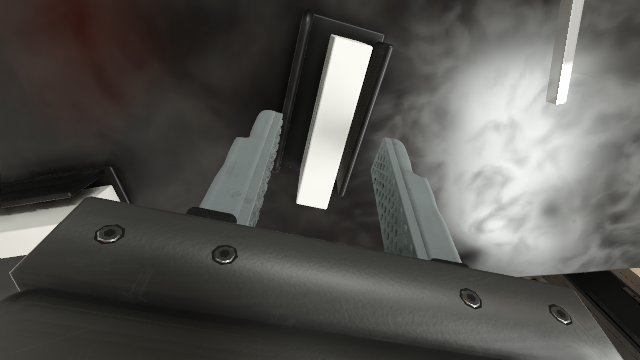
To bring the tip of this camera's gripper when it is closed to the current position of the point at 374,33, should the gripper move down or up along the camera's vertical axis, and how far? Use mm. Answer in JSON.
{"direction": "up", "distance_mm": 69}

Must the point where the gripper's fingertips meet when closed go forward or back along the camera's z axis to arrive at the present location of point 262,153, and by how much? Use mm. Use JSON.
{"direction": "back", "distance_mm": 39}

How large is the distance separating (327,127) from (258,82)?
0.234 feet

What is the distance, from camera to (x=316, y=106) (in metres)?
0.175

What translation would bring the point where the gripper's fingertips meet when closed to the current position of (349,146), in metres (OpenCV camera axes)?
(0.014, -0.003, 0.042)

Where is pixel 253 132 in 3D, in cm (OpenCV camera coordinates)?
(-2.6, -1.9, 12.4)

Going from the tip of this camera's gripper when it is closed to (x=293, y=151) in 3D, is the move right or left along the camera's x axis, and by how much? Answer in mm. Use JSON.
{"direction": "left", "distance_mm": 23}

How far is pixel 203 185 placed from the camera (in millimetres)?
234

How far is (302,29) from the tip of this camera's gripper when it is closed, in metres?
0.067

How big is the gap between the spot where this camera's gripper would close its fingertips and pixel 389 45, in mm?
58

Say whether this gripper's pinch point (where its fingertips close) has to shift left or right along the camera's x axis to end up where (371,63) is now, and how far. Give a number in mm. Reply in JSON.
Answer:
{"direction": "right", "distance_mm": 26}

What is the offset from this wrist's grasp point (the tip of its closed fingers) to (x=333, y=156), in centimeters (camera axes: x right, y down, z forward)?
(0.3, 0.6, 1.3)

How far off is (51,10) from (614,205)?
409 millimetres

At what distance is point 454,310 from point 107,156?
245mm

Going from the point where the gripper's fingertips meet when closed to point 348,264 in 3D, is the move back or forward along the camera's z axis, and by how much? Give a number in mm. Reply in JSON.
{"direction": "back", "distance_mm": 88}

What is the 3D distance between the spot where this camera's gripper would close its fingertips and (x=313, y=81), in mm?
64

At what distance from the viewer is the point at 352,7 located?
0.183 metres

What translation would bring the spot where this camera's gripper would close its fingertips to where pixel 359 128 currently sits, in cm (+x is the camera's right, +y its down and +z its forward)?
(1.8, -1.1, 2.4)

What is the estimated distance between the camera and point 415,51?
19.3 cm

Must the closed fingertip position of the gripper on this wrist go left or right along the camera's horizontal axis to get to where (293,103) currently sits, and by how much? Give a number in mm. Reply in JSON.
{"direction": "left", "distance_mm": 20}
